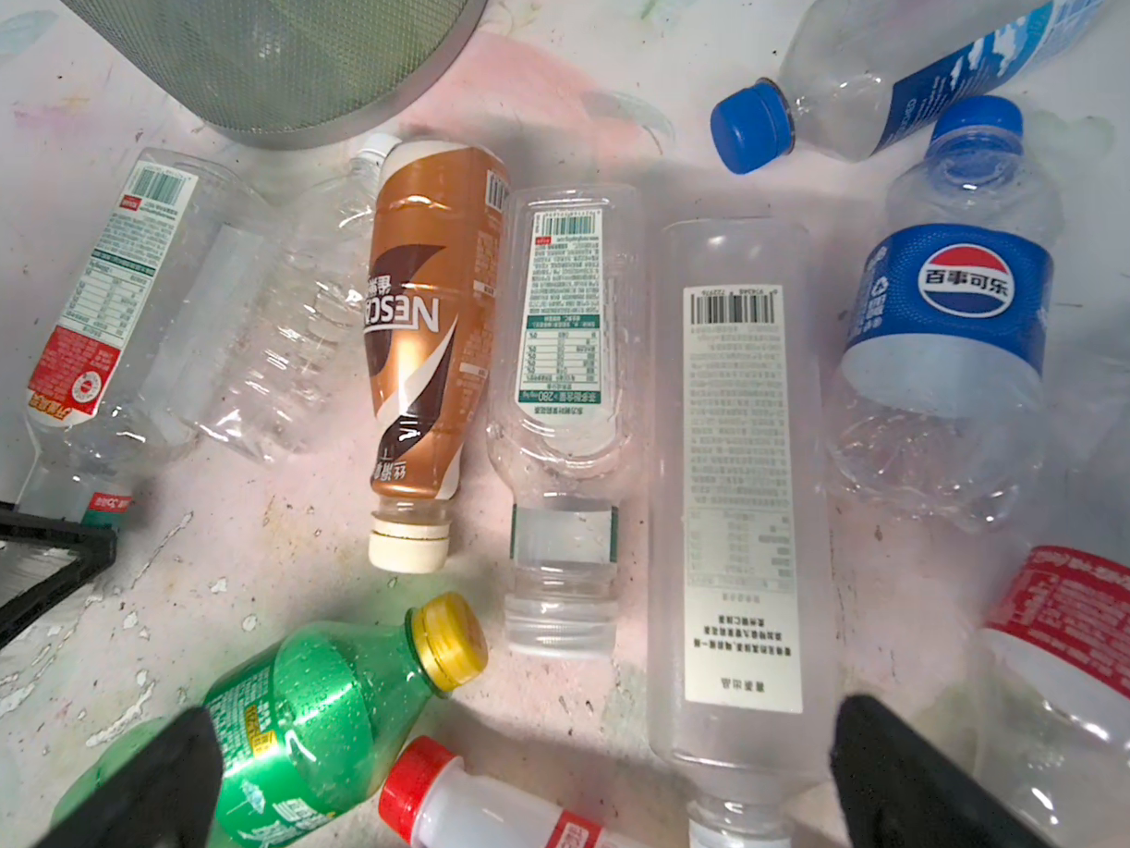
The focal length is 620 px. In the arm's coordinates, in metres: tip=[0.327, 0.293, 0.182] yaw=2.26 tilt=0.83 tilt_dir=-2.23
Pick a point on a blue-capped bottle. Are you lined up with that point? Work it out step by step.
Blue-capped bottle: at (932, 399)
Spot straight below the gripper: (604, 665)
Error right in the picture ≈ 0.111 m
Error up in the picture ≈ 0.075 m
Picture right, in the arm's axes = (cos(yaw), sin(yaw)) = (cos(2.26), sin(2.26)) = (-0.636, 0.772)
Picture up, in the arm's axes = (-sin(yaw), cos(yaw)) = (-0.772, -0.636)
Move = error right × picture right + error up × picture up = 0.111 × (-0.636, 0.772) + 0.075 × (-0.772, -0.636) = (-0.128, 0.038) m
Goal = tip + move = (0.327, 0.293) + (-0.128, 0.038) = (0.199, 0.331) m
Distance to move = √((-0.128)² + 0.038²) = 0.134 m
Lined up (within 0.02 m)? 0.134 ≥ 0.02, so no
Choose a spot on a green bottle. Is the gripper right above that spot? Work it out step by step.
Green bottle: at (316, 711)
Spot straight below the gripper: (604, 665)
Error right in the picture ≈ -0.095 m
Error up in the picture ≈ -0.012 m
Picture right, in the arm's axes = (cos(yaw), sin(yaw)) = (cos(2.26), sin(2.26)) = (-0.636, 0.772)
Picture up, in the arm's axes = (-sin(yaw), cos(yaw)) = (-0.772, -0.636)
Move = error right × picture right + error up × picture up = -0.095 × (-0.636, 0.772) + (-0.012) × (-0.772, -0.636) = (0.070, -0.066) m
Goal = tip + move = (0.327, 0.293) + (0.070, -0.066) = (0.397, 0.227) m
Distance to move = √(0.070² + (-0.066)²) = 0.096 m
Lined up (within 0.02 m)? 0.096 ≥ 0.02, so no
